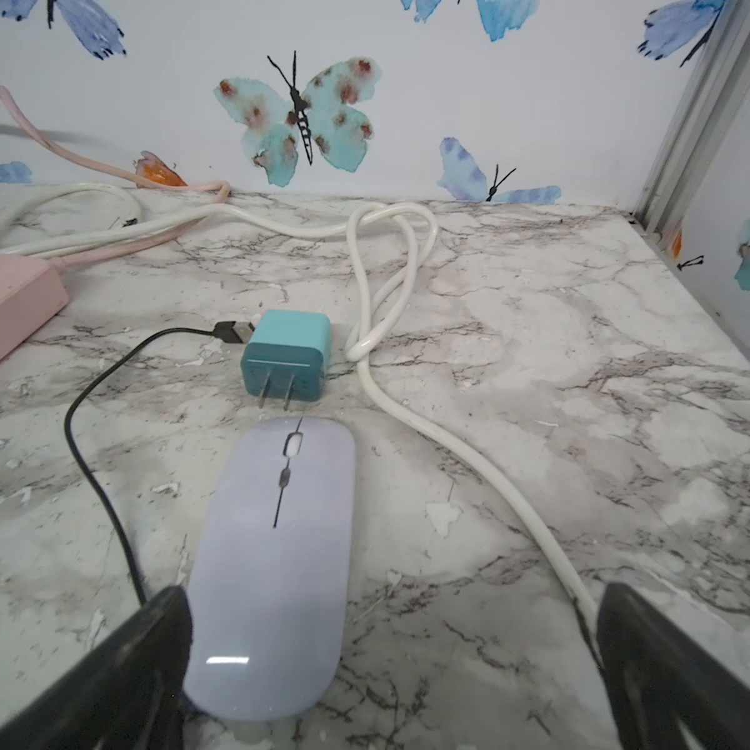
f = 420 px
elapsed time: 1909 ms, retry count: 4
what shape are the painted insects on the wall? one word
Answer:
butterfly
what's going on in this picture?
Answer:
a pale computer mouse sits on a marble-patterned surface beside a small teal plug and some cables, with a butterfly-patterned wall behind.
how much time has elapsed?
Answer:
1909 ms
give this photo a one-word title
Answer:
desktop
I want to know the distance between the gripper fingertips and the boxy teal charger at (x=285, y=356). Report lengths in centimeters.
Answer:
Estimated at 14.4 centimeters.
